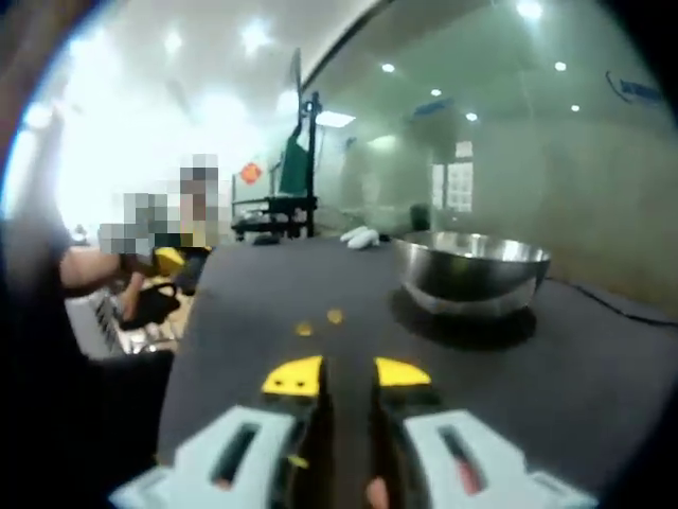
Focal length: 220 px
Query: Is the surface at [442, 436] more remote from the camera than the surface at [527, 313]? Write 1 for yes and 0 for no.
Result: 0
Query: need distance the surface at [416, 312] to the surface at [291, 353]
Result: 15.8 cm
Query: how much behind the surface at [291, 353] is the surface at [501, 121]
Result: 26.9 cm
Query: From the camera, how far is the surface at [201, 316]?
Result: 22.3 cm
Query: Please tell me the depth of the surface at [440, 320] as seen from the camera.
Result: 23.6 cm
